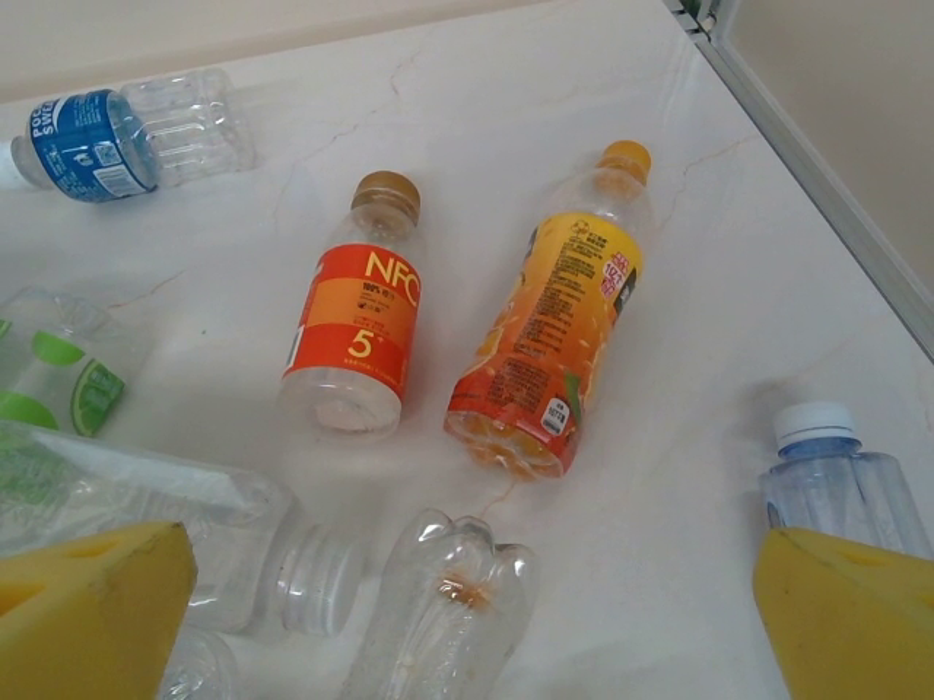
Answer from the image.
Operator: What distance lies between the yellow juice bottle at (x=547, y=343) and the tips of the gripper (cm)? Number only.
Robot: 17.3
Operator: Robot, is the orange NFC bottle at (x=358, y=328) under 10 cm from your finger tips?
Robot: no
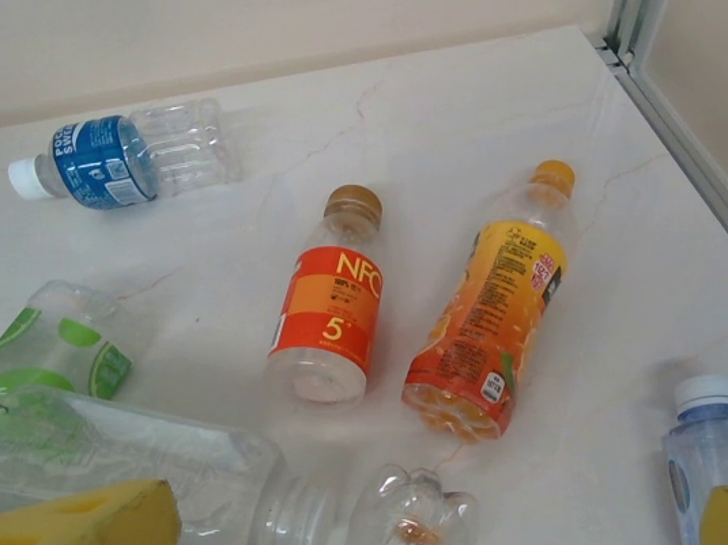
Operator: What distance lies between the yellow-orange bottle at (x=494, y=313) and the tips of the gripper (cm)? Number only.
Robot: 21.2
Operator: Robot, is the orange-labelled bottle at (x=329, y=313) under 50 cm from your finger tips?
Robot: yes
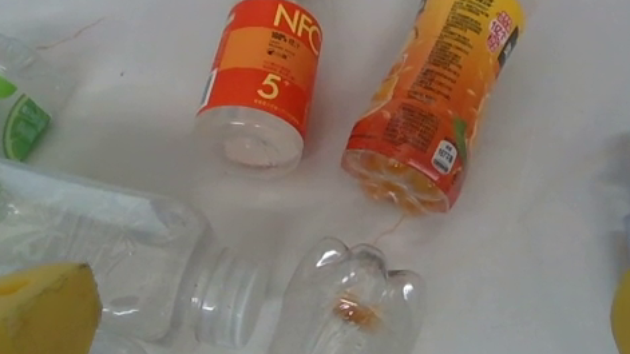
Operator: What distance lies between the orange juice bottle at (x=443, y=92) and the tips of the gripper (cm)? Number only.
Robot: 17.9
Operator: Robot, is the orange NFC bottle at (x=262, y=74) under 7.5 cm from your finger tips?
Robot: no
